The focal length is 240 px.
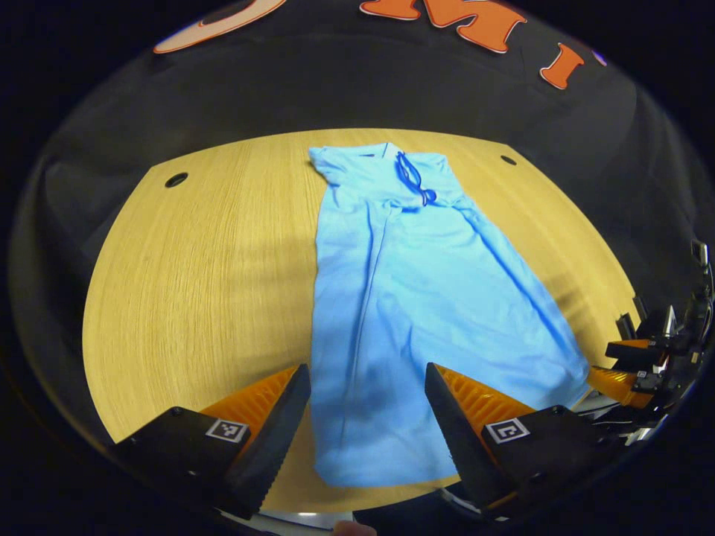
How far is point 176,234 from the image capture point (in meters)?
0.295

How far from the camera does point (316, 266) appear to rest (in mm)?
272

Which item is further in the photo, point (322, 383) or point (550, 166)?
point (550, 166)

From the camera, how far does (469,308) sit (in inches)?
9.46

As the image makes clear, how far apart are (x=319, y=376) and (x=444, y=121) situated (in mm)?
720

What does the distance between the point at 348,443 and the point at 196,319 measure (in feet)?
0.712

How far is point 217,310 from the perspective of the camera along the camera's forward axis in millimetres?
231

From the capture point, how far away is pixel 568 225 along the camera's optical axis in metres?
0.375

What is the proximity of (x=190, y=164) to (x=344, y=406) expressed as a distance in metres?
0.614

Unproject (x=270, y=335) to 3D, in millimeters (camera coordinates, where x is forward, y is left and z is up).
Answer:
(221, 88, -76)

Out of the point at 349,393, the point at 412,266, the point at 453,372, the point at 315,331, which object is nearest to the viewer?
the point at 453,372

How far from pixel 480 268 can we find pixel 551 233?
0.242 meters

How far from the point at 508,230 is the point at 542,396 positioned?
29.1 centimetres

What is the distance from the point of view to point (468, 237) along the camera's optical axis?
1.019 feet

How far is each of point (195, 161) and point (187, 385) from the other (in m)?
0.537

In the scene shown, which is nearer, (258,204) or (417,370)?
(417,370)

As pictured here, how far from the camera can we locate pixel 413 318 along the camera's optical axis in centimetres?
23.0

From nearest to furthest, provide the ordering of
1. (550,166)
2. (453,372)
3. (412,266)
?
(453,372) < (412,266) < (550,166)

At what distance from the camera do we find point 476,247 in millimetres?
300

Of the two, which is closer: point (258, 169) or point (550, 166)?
point (258, 169)

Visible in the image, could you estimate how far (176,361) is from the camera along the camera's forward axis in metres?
0.189

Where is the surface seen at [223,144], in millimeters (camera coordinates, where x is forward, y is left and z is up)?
(455, 343, 354)

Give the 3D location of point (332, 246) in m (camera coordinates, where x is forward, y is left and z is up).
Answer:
(0.282, 0.030, 0.029)
